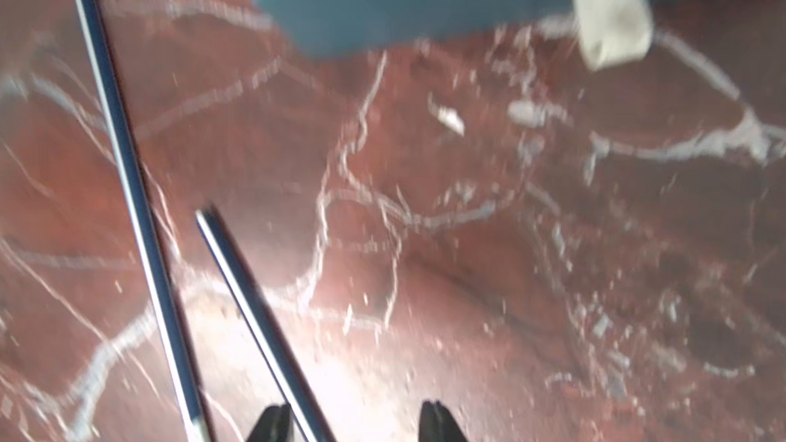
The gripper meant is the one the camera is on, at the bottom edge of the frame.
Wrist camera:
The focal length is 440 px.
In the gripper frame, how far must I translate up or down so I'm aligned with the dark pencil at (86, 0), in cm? Up by 6.8 cm.
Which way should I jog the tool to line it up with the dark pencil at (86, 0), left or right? Left.
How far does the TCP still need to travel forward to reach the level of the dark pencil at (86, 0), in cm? 12.2 cm.
